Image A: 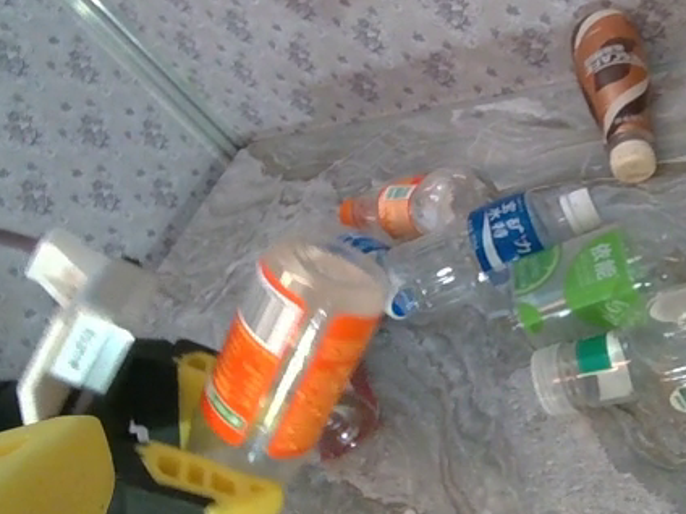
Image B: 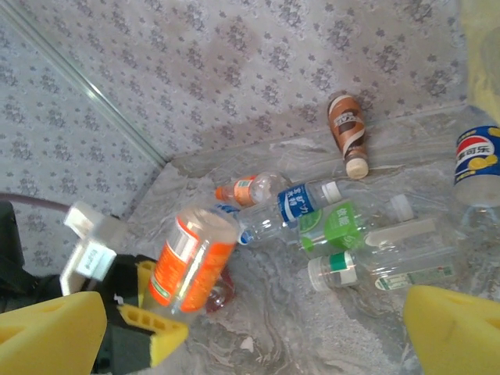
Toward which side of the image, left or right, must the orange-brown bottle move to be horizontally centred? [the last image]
Left.
